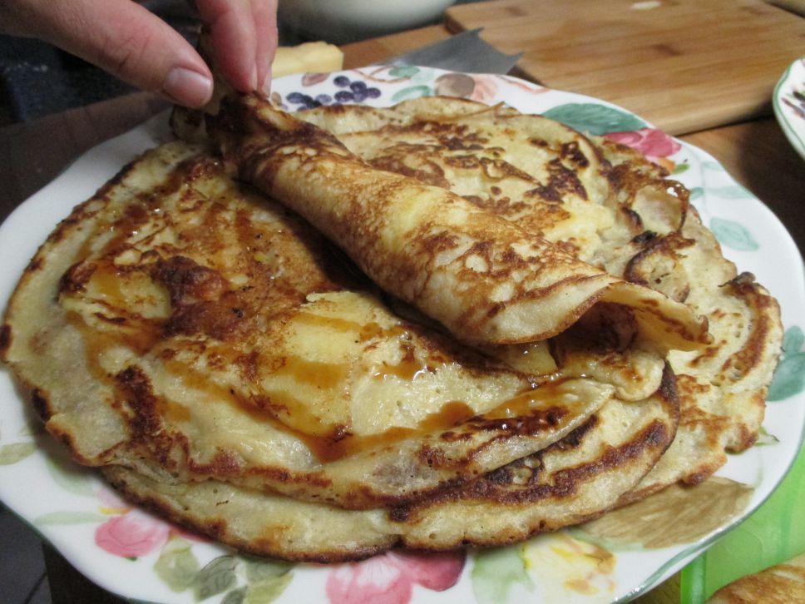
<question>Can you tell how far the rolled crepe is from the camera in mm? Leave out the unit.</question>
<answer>292</answer>
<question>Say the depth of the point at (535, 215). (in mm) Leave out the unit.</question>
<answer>338</answer>
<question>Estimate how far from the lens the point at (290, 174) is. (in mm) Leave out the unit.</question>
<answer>331</answer>
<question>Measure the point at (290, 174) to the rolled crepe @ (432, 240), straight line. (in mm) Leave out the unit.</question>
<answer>68</answer>
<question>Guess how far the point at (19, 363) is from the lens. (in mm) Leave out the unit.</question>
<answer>290</answer>
